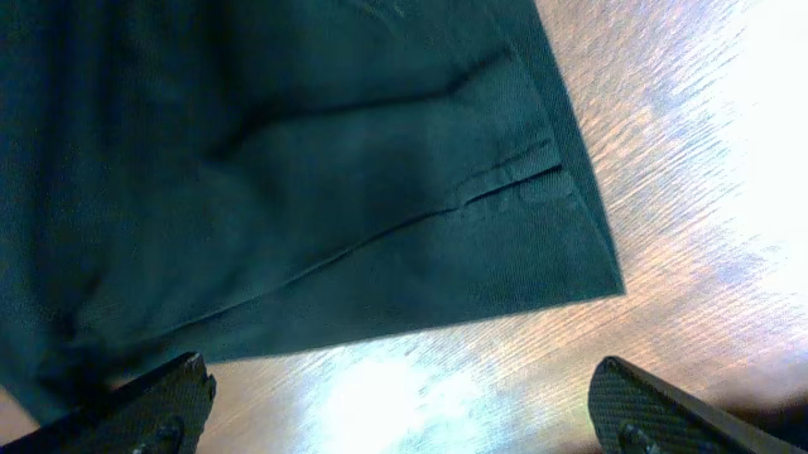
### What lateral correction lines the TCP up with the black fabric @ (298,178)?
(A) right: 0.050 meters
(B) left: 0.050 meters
(B)

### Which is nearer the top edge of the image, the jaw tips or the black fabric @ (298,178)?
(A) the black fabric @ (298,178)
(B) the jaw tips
(A)

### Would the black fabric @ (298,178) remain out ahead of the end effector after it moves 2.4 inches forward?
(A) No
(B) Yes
(B)

